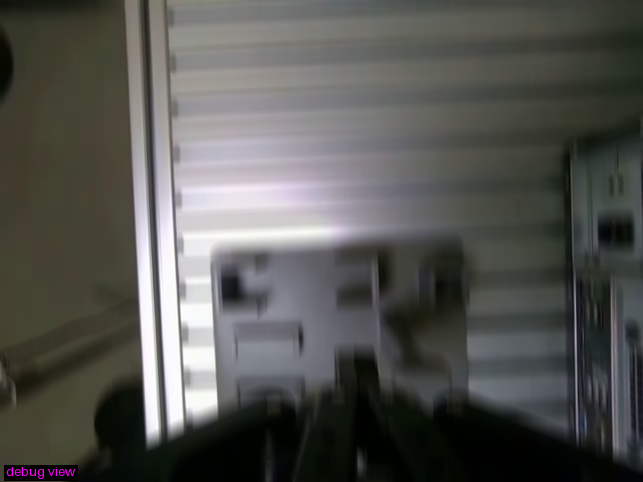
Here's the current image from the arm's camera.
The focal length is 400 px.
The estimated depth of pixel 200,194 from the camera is 349 mm.
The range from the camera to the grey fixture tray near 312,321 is 339 mm.
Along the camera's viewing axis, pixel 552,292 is 343 mm out.
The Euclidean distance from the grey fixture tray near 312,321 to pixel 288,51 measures 234 mm.
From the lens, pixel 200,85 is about 345 mm away.
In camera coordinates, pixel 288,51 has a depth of 342 mm.
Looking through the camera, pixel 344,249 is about 340 mm away.
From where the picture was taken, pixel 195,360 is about 350 mm away.
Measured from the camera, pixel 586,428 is 322 mm away.
